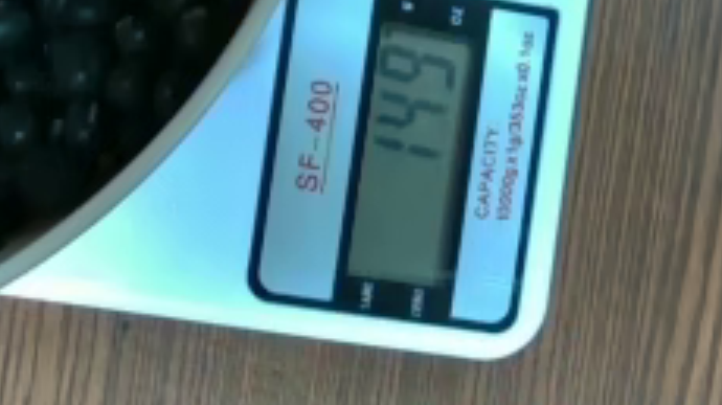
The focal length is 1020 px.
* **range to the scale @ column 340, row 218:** 20.3 cm
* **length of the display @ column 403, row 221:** 5.0 cm
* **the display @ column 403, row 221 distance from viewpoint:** 20.5 cm
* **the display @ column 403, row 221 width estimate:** 1.9 cm
